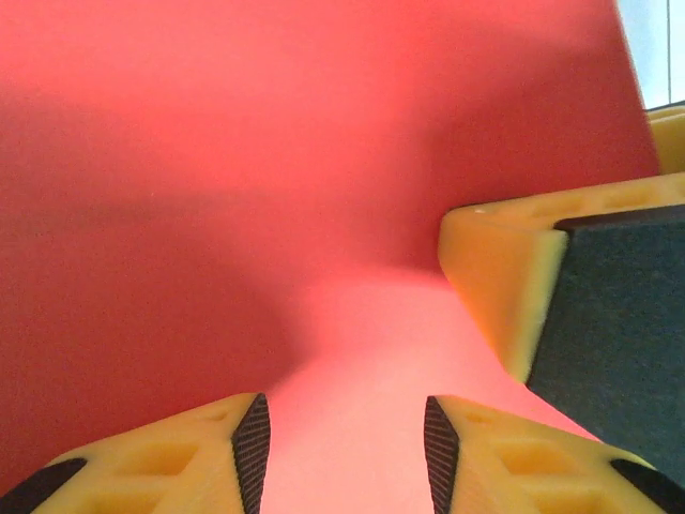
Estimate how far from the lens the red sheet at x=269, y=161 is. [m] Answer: Approximately 0.098 m.
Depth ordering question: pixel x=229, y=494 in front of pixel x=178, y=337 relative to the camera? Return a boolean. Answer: True
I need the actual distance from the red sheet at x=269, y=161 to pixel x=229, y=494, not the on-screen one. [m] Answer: Best guess: 0.068 m.
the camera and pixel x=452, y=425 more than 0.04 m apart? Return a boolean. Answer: True
